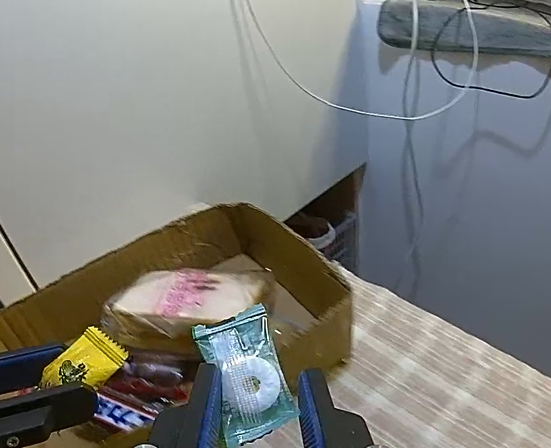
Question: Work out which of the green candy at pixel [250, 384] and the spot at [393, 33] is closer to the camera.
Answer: The green candy at pixel [250, 384] sits closer.

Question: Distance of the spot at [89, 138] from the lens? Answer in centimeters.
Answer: Close to 38cm.

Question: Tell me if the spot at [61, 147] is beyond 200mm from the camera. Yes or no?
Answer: yes

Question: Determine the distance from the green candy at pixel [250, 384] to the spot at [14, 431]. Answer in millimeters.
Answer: Around 85mm, point to point.

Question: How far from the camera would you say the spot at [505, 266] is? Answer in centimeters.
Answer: It's about 66cm away.

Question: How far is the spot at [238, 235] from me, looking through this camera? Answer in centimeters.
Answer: Somewhere near 38cm.

